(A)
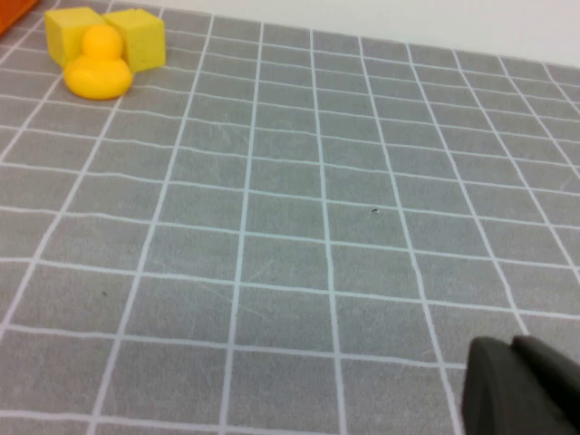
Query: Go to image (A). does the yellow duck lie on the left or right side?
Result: Left
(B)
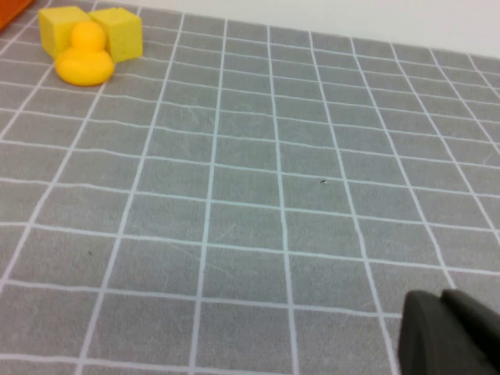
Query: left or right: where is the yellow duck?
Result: Left
